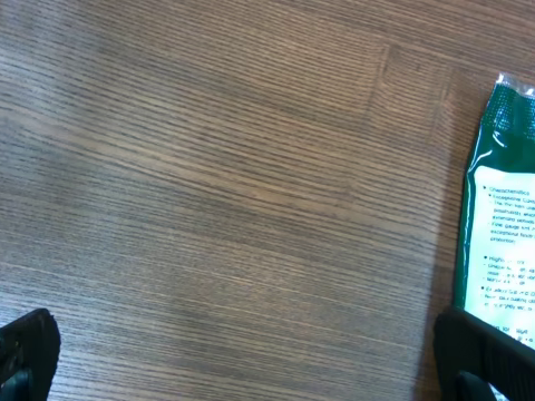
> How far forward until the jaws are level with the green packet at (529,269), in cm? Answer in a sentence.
Moving straight along its axis, the tool tip reaches the level of the green packet at (529,269) after 7.4 cm.
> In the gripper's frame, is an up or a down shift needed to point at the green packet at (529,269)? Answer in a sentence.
To aim directly at the green packet at (529,269), the end effector must shift, in its own frame, down.
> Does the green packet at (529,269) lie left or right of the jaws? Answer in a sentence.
In the photo, the green packet at (529,269) is found to the right of the gripper.
